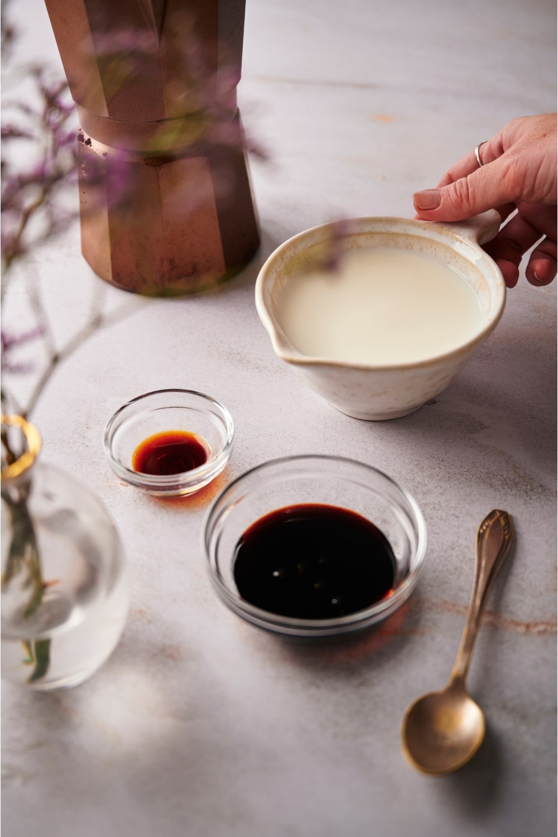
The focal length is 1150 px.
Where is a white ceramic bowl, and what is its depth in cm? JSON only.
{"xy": [391, 378], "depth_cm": 44.7}
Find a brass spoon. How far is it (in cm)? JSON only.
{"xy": [452, 708], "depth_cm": 40.0}
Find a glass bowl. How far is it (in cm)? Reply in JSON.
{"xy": [320, 491], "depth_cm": 46.6}
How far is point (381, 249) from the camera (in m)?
0.518
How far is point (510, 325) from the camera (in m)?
0.555
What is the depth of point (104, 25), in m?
0.464
